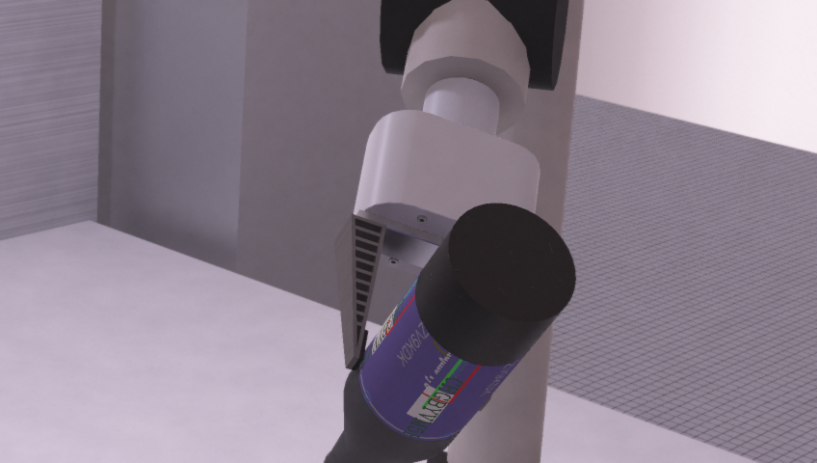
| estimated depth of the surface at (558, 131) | 1.31 m. |
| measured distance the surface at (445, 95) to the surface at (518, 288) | 0.21 m. |
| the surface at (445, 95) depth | 1.02 m. |
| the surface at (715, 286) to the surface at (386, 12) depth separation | 3.70 m. |
